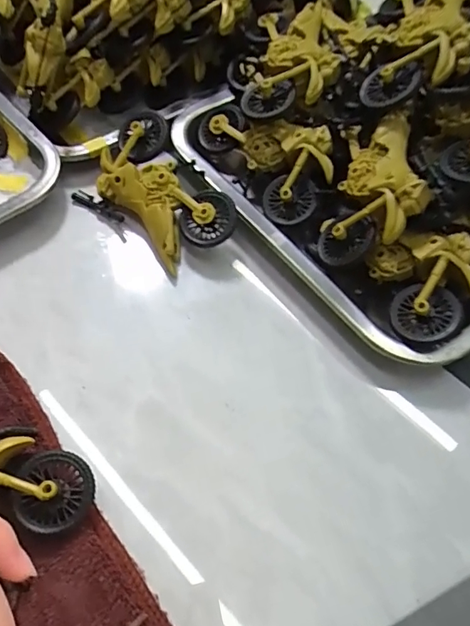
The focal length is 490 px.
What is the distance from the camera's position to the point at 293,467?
263 millimetres

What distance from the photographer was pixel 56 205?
337 millimetres

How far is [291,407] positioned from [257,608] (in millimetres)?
105

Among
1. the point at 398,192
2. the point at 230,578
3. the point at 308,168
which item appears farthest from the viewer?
the point at 308,168

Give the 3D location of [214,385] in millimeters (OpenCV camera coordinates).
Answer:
(-12, 43, 282)

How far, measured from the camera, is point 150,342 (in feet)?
0.960

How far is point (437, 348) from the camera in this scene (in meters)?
0.285

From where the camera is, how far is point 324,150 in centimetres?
33.3

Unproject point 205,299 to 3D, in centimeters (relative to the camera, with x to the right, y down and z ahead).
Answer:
(-1.9, -0.8, 31.5)

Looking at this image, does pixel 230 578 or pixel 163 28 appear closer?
pixel 230 578

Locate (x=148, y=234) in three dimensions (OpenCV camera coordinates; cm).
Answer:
(-5.7, -5.2, 32.1)

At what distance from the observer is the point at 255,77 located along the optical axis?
1.186 ft

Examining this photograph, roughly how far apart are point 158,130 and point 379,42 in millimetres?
163

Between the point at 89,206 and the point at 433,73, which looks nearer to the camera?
the point at 433,73

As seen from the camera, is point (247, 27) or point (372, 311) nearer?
point (372, 311)

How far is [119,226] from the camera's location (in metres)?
0.333

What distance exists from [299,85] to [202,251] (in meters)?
0.130

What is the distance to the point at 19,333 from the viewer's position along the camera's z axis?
29.2 centimetres

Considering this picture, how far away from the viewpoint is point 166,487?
249 millimetres

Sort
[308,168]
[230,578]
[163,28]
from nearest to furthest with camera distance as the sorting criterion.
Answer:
1. [230,578]
2. [308,168]
3. [163,28]

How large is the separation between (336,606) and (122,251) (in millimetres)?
240

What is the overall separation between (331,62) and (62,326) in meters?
0.250

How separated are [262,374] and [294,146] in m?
0.154
